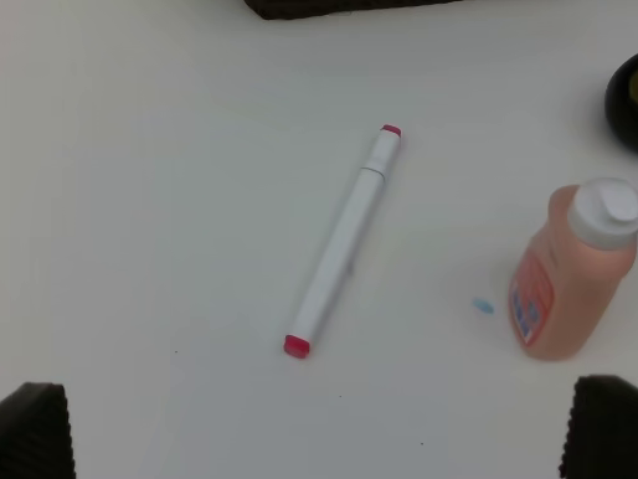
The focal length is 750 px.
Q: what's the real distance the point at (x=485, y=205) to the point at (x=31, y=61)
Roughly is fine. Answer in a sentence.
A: I get 293 mm.
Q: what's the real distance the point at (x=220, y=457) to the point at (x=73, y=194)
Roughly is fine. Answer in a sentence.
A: I get 171 mm.
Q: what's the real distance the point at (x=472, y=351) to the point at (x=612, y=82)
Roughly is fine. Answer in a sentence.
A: I get 181 mm.
